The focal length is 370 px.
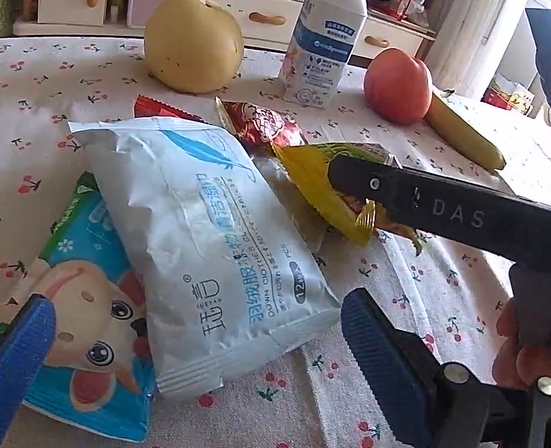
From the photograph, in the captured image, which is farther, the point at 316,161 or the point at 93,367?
the point at 316,161

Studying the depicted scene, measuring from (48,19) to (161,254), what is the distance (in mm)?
1293

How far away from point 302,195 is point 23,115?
0.651 feet

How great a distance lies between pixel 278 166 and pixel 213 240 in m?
0.112

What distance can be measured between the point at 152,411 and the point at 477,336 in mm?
198

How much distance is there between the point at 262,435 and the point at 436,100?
1.254 feet

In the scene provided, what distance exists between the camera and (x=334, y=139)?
0.302 meters

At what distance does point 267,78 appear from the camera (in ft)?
1.120

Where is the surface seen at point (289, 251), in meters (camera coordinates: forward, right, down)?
(0.168, 0.006, 0.012)

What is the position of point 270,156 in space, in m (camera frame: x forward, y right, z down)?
(0.255, -0.003, -0.046)

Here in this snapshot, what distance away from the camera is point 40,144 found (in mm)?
195

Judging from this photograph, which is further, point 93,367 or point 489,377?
point 489,377

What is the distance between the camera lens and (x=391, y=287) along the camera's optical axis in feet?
0.702

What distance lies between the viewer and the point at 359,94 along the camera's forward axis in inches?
15.09

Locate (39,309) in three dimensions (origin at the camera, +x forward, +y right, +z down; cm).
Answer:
(9.0, -6.6, 2.6)

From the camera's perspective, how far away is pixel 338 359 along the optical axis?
17.2cm

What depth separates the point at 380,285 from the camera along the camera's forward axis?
21.3 centimetres

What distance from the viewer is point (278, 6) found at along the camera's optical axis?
122.1 cm

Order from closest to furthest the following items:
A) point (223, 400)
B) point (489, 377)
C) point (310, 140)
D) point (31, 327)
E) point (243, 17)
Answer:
1. point (31, 327)
2. point (223, 400)
3. point (489, 377)
4. point (310, 140)
5. point (243, 17)

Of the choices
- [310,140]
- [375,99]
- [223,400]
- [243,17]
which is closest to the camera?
[223,400]

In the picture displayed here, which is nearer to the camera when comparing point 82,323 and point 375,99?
point 82,323

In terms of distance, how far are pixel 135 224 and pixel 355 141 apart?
0.226 metres

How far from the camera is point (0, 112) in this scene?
199mm
